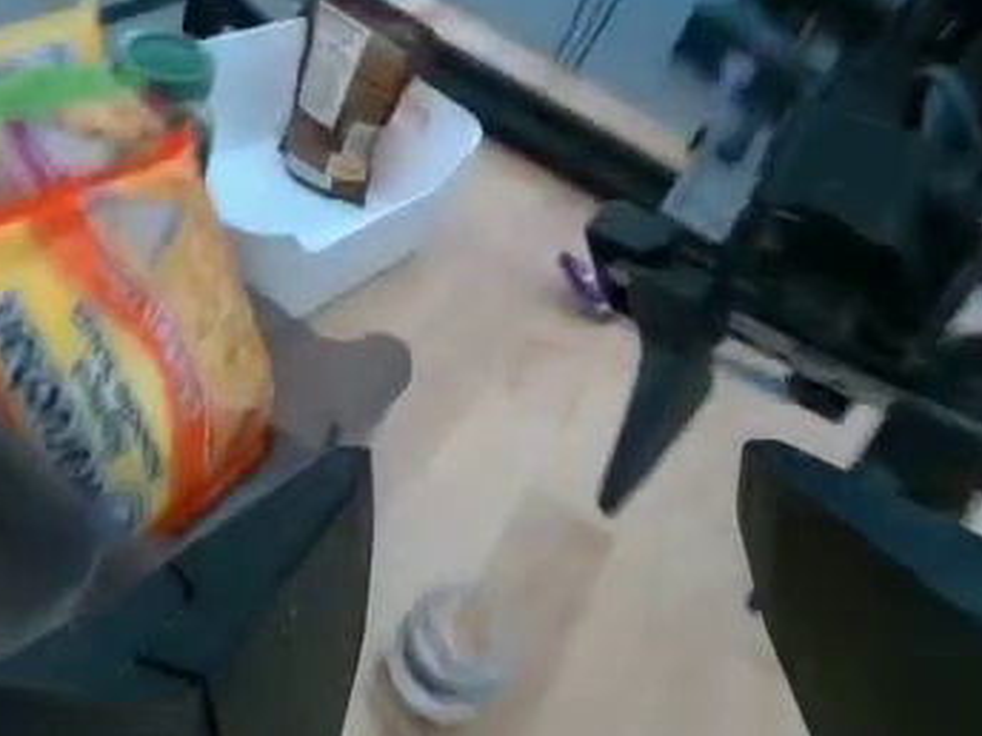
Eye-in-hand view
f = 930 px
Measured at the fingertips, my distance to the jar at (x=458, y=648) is 21.9 cm.
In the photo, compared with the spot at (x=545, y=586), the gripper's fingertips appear higher.
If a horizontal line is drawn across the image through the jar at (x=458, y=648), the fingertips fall above it.
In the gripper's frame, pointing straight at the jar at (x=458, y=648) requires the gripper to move down.
